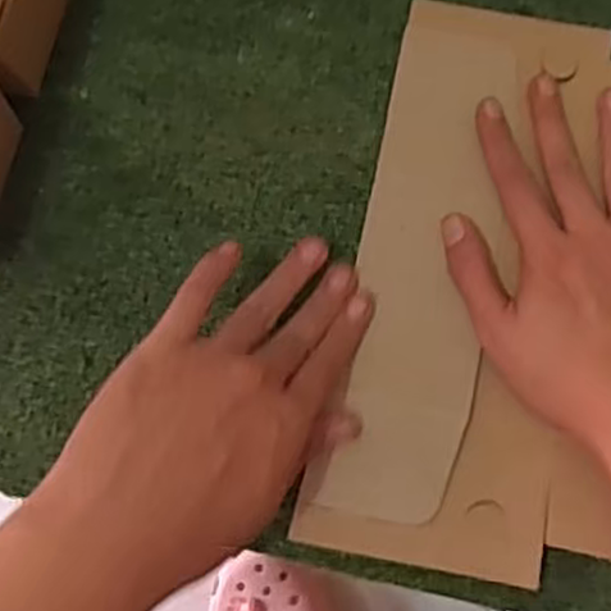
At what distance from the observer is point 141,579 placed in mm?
365

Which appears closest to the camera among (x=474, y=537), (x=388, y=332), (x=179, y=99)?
(x=474, y=537)

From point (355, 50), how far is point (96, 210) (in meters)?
0.176

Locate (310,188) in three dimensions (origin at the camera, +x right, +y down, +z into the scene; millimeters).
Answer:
(3, -66, 521)

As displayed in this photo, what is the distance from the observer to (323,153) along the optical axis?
526 mm

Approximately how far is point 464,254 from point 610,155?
10.1 centimetres

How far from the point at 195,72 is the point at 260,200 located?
0.093 metres

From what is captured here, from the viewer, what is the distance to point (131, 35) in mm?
558

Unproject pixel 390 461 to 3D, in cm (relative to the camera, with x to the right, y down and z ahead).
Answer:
(4.3, 7.7, 47.0)

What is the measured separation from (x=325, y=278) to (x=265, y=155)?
86 mm

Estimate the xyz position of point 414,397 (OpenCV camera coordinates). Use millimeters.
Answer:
(57, 47, 481)

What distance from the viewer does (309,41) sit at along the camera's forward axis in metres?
0.541

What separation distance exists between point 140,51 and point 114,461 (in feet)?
0.920

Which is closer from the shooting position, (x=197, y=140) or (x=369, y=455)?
(x=369, y=455)

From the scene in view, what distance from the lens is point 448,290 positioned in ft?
1.618

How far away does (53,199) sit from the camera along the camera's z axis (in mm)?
540

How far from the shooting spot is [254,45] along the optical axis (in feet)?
1.794

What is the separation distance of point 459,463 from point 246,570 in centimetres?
41.8

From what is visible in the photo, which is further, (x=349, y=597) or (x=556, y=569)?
(x=349, y=597)

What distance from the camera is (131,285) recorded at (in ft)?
1.715

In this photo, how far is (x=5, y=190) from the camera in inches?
21.40

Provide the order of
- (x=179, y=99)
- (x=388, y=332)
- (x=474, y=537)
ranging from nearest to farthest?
(x=474, y=537)
(x=388, y=332)
(x=179, y=99)

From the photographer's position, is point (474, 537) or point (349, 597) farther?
point (349, 597)
